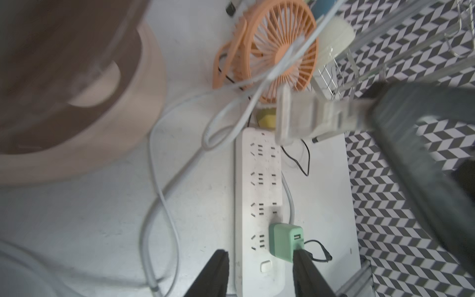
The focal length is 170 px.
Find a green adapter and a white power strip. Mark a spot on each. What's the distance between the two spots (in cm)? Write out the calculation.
Green adapter: at (286, 234), depth ≈ 23.5 cm
White power strip: at (259, 272), depth ≈ 24.4 cm
Difference in the image plane ≈ 6.8 cm
Depth difference = 24.4 - 23.5 = 0.9 cm
Distance = √(difference in the image plane² + depth difference²) = √(6.8² + 0.9²) = 6.9 cm
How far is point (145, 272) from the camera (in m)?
0.18
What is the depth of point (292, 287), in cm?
32.7
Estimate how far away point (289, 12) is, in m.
0.23
